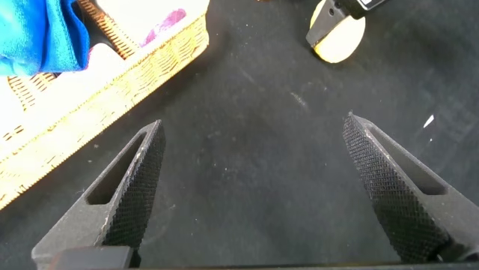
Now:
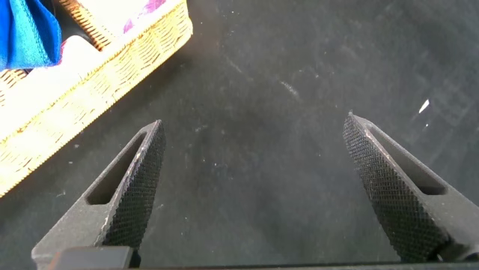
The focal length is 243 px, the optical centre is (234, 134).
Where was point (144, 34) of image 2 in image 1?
[165, 44]
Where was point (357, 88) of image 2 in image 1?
[364, 102]
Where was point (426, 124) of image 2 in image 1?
[431, 139]
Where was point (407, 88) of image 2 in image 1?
[413, 104]
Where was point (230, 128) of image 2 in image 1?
[241, 135]
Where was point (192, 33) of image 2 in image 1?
[208, 44]
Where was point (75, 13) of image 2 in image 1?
[100, 22]
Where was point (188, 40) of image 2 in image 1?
[204, 50]
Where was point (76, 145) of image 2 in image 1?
[96, 146]
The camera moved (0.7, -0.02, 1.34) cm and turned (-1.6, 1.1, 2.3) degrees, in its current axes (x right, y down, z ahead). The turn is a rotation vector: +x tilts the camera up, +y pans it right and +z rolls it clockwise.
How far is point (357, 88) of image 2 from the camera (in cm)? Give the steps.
Match in image 1: (364, 102)
Lens distortion: small
Without the rotation = (364, 102) rotated by (1.6, -1.1, -2.3) degrees = (357, 90)
Disparity in y = 90 − 88 = 2 px, too small to triangulate
Estimated depth ≈ 28.7 cm
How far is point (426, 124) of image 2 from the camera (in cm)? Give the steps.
Match in image 1: (431, 139)
Lens distortion: small
Without the rotation = (431, 139) rotated by (1.6, -1.1, -2.3) degrees = (423, 124)
Disparity in x = 423 − 426 = -3 px, too small to triangulate
Estimated depth ≈ 28.0 cm
